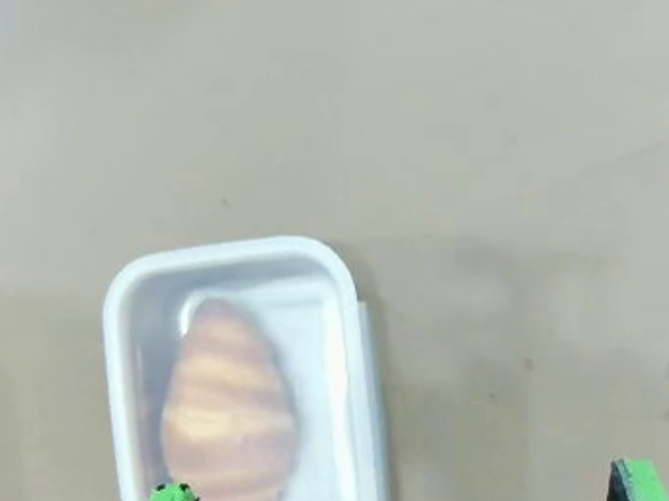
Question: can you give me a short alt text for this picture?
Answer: a whitish plastic tub with an orange-brown striped item inside sits on a plain beige surface.

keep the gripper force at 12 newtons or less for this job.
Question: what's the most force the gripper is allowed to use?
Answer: the gripper can use at most 12 newtons.

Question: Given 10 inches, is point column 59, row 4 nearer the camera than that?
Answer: no

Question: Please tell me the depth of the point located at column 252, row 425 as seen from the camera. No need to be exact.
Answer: approximately 14 inches

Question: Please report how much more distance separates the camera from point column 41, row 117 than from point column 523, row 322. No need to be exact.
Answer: approximately 3 inches

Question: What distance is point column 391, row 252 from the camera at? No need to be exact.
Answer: approximately 15 inches

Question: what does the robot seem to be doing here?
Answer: reaching toward the tub or its contents

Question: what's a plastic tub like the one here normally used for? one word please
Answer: storage

